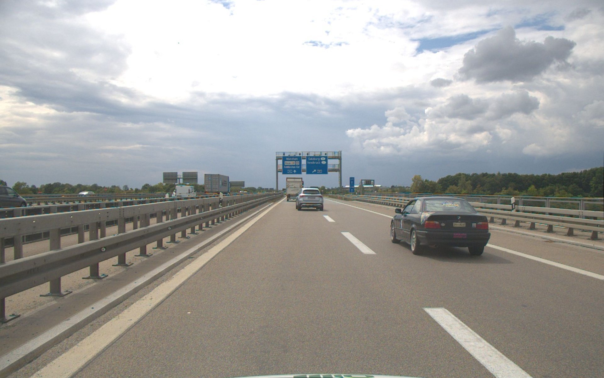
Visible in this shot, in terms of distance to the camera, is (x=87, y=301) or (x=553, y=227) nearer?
(x=87, y=301)

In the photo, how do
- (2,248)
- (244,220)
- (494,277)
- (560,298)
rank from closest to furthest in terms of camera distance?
(2,248) < (560,298) < (494,277) < (244,220)

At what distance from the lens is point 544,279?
28.7ft

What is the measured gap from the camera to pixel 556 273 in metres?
9.33

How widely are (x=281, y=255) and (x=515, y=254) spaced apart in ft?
18.4

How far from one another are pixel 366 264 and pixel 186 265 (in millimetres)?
3559

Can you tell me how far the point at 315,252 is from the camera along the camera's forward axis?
12.0 m

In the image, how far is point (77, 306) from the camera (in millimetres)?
6026

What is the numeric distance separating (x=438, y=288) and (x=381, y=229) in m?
11.5

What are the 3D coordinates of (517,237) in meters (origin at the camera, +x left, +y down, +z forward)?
(-6.79, 1.58, 16.40)

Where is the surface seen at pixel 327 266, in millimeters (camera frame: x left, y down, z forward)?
(-406, 1504, 9998)

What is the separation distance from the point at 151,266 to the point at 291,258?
3027mm

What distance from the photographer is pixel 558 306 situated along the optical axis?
6677mm

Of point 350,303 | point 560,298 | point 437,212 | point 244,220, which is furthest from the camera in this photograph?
point 244,220

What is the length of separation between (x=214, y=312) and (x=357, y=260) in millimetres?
4960

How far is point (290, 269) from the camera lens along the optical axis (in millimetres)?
9640

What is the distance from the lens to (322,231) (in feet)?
58.9

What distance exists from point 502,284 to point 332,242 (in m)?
6.66

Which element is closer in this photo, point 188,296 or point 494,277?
point 188,296

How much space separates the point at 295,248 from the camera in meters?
12.9

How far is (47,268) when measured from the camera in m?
5.80

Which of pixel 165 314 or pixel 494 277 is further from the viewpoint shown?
pixel 494 277

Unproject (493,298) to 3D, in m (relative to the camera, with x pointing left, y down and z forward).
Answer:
(-2.61, 1.50, 7.11)
